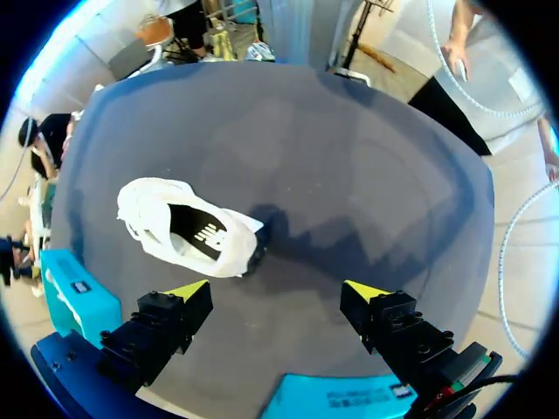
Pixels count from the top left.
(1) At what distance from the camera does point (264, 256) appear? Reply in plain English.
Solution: Approximately 28.8 centimeters.
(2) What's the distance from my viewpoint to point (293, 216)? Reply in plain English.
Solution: Roughly 29.3 centimeters.
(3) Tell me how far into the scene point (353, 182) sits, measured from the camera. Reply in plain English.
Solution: Its depth is about 29.5 centimeters.
